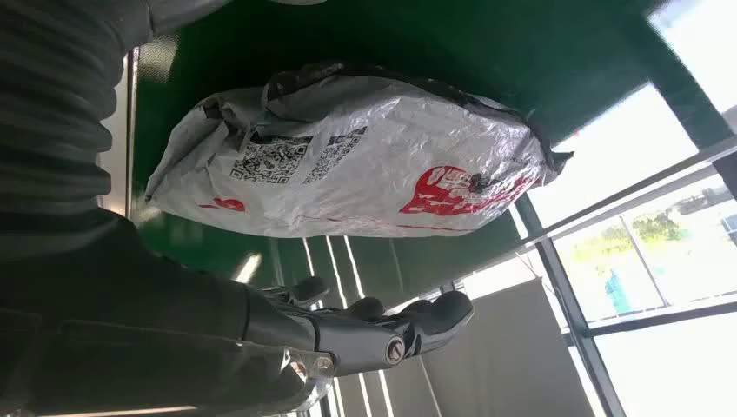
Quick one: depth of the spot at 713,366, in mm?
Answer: Close to 2005 mm.
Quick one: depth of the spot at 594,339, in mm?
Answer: Close to 2528 mm.
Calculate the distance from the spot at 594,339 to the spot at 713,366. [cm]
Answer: ~61.4 cm
